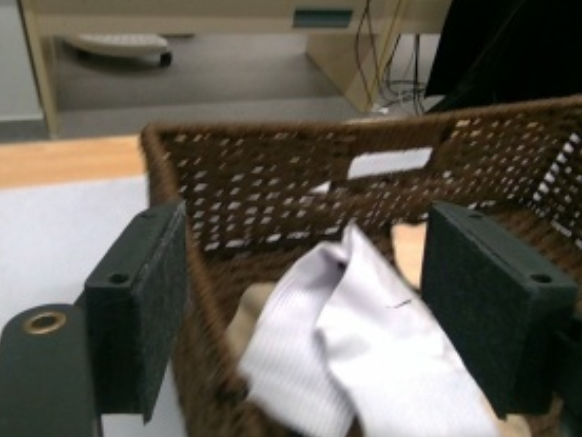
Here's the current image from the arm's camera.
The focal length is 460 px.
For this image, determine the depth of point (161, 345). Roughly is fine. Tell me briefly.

8 centimeters.

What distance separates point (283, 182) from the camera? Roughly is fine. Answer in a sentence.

The camera is 33 centimeters from point (283, 182).

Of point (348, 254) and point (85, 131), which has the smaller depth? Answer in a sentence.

It looks like point (348, 254) is nearer.

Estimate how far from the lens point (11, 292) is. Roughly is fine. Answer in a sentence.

The depth is 30 centimeters.

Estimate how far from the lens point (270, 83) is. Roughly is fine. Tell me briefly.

194 centimeters.

